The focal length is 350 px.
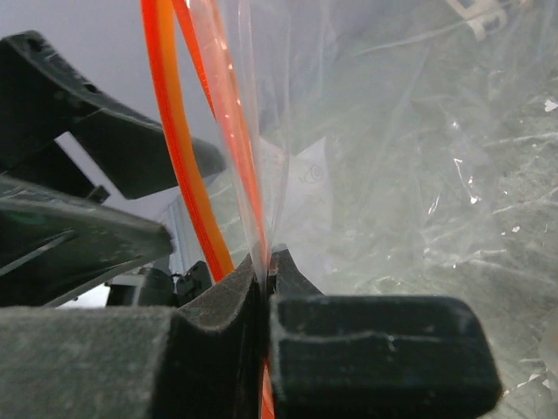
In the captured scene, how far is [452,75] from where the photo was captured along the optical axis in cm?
42.8

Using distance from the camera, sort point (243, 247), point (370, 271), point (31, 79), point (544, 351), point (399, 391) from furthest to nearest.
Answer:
point (243, 247) > point (370, 271) > point (544, 351) > point (31, 79) > point (399, 391)

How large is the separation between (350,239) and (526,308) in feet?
0.622

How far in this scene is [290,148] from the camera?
56.7 centimetres

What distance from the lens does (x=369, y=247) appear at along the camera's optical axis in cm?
40.4

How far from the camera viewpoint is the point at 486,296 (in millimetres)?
309

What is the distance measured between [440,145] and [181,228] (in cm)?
47.4

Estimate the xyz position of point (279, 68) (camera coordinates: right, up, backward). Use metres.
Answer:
(0.000, 0.244, -0.595)

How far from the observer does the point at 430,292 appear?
1.120 ft

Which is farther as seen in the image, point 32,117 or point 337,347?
point 32,117

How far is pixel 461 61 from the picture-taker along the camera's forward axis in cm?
42.9

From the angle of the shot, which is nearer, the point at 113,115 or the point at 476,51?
the point at 113,115

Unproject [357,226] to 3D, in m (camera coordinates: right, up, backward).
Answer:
(0.098, -0.021, -0.426)

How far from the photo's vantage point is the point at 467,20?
1.372ft

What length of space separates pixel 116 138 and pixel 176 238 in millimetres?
493

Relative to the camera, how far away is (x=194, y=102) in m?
0.600

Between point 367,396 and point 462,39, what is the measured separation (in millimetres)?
526

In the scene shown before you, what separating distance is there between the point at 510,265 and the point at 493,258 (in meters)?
0.015

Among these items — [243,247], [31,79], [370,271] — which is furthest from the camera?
[243,247]

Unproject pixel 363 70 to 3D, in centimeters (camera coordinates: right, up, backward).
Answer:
(13.3, 21.9, -53.7)

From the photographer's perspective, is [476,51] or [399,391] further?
[476,51]

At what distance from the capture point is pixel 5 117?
167 millimetres

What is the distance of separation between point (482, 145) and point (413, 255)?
0.142 metres
